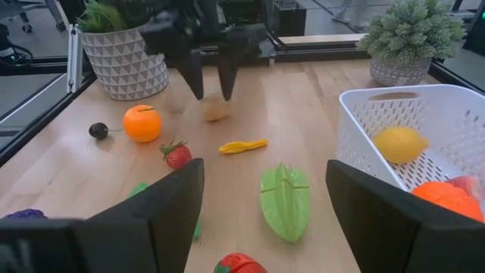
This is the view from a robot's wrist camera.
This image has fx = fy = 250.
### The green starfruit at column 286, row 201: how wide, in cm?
4.6 cm

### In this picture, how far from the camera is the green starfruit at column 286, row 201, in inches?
9.0 in

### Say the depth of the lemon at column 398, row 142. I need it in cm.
28.0 cm

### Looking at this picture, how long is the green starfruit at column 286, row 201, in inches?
2.9 in

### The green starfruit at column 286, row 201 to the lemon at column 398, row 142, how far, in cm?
15.6 cm

